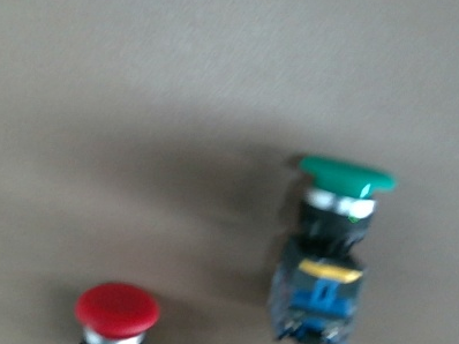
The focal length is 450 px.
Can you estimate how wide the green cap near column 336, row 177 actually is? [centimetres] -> Around 1.4 centimetres
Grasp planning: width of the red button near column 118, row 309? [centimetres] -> Around 3.9 centimetres
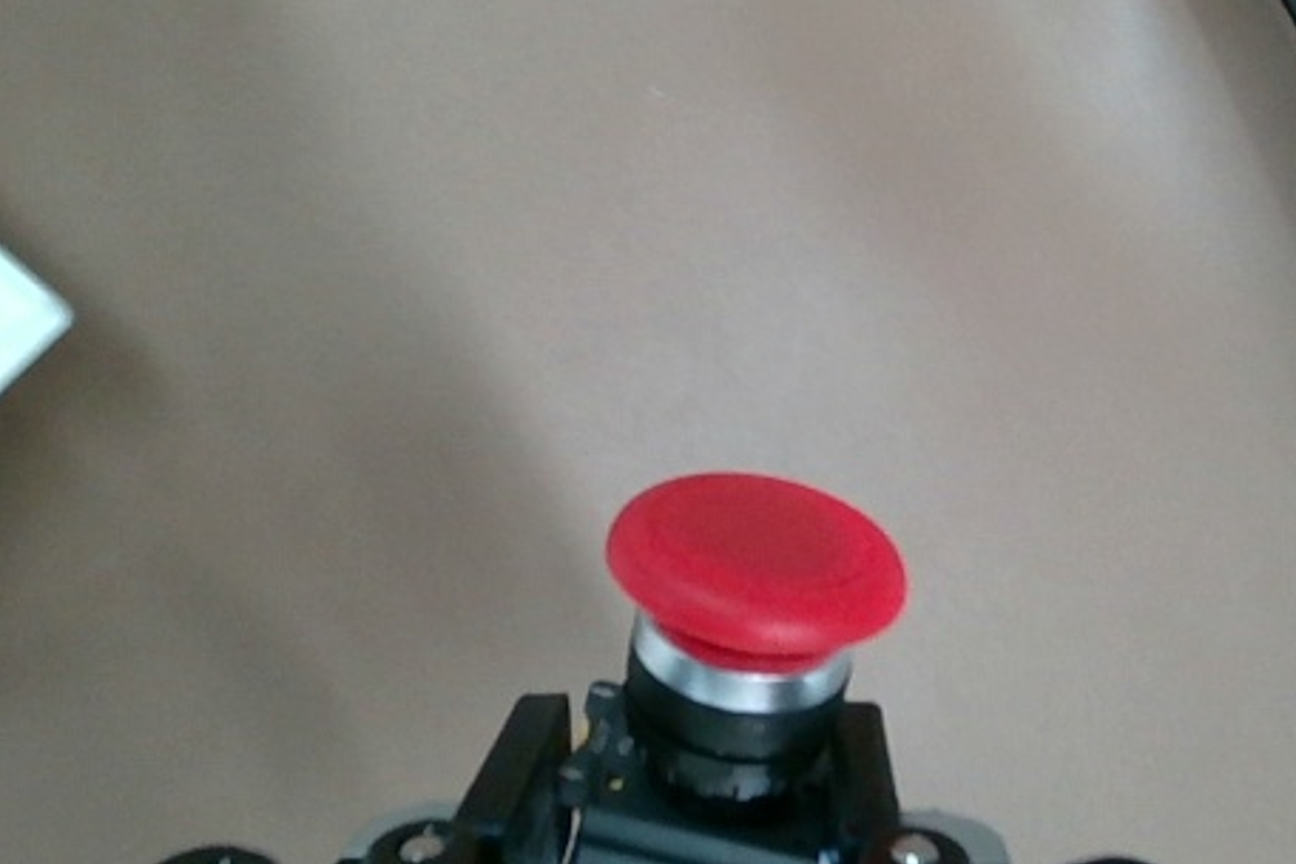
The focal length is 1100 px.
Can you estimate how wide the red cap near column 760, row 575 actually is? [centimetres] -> Around 3.7 centimetres
